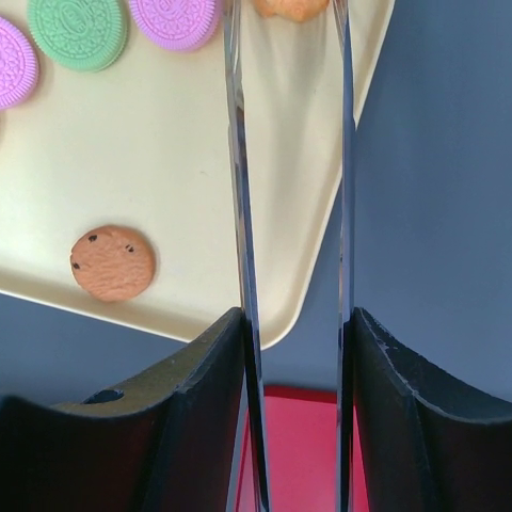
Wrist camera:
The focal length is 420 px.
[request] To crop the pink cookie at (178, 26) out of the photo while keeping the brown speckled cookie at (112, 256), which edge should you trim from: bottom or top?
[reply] top
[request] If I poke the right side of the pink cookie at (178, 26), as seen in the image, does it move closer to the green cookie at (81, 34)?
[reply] yes
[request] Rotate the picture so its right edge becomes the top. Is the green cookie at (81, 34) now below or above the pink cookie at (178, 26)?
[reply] below
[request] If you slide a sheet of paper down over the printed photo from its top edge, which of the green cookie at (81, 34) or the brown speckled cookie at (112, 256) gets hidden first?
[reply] the green cookie
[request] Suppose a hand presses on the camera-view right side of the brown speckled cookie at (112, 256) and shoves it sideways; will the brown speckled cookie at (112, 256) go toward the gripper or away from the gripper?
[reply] away from the gripper
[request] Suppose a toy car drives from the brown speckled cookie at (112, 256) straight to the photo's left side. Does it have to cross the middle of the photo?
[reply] no
